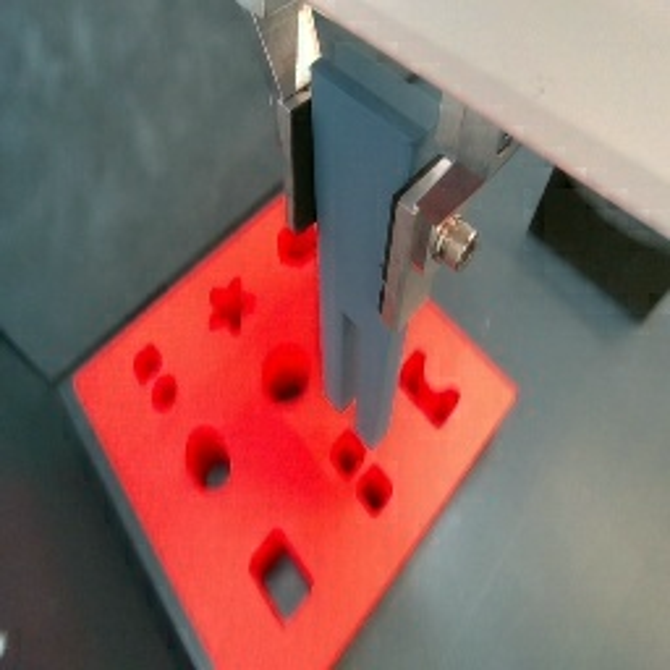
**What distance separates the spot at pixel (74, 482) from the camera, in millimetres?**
293mm

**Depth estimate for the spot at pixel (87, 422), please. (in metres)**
0.338m

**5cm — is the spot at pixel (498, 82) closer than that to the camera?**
no

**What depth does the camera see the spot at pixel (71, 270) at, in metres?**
0.352m

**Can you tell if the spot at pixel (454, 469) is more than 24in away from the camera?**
no

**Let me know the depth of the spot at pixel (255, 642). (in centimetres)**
23.0cm

